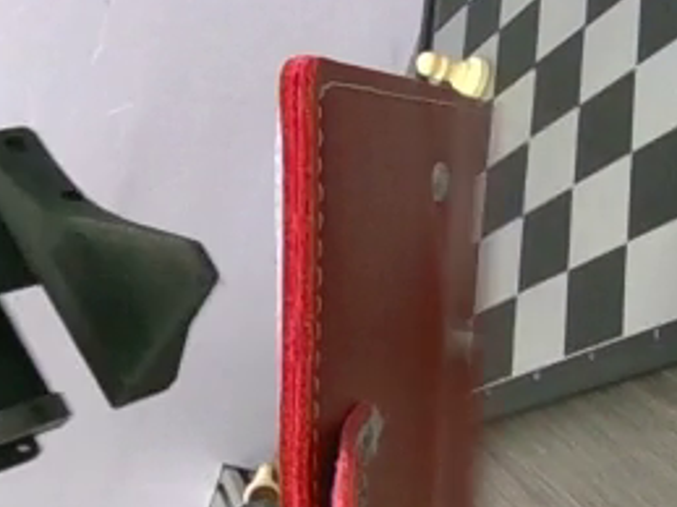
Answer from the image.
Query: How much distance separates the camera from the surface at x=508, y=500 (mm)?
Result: approx. 470mm
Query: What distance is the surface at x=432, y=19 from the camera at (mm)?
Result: approx. 636mm
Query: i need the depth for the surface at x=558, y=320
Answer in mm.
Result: approx. 434mm
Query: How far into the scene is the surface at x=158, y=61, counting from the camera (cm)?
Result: approx. 73.0cm
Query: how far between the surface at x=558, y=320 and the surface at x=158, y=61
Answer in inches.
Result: approx. 15.1in
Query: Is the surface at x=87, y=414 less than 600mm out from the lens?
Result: nope
